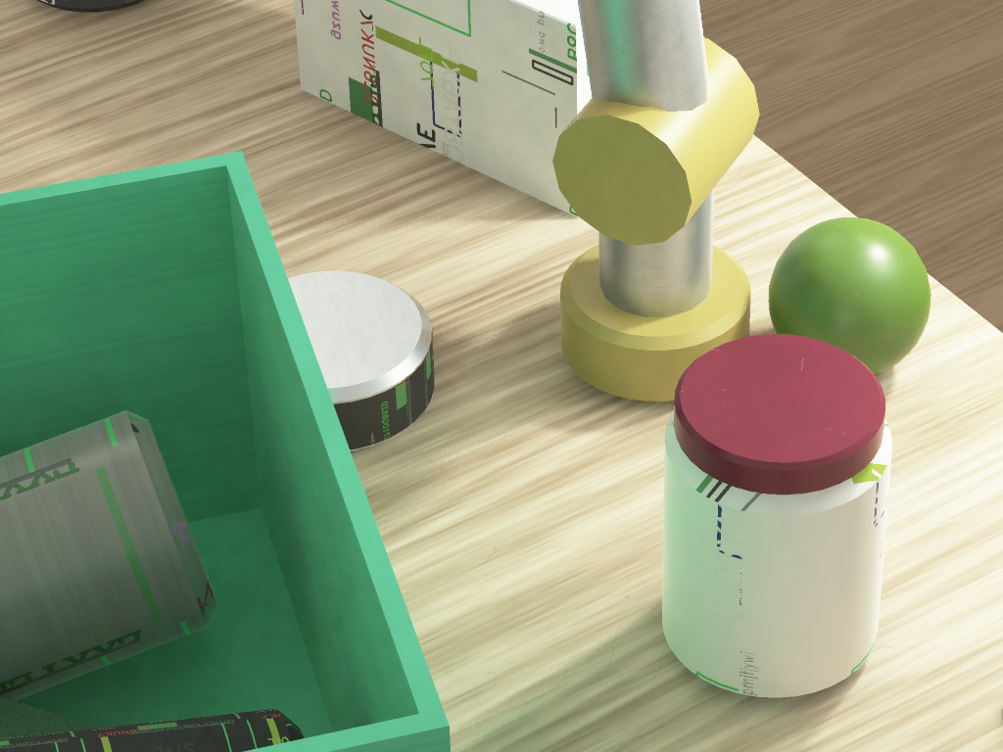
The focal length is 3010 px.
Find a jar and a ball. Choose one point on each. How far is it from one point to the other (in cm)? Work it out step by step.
Jar: pixel (775, 515), depth ≈ 104.7 cm
Ball: pixel (852, 290), depth ≈ 120.7 cm
Offset in the image plane ≈ 9.5 cm
Depth offset = 120.7 - 104.7 = 16.0 cm
Total distance = √(offset in the image plane² + depth offset²) = √(9.5² + 16.0²) = 18.6 cm
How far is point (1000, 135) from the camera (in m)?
2.988
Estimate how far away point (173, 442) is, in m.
1.162
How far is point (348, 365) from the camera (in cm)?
121.2
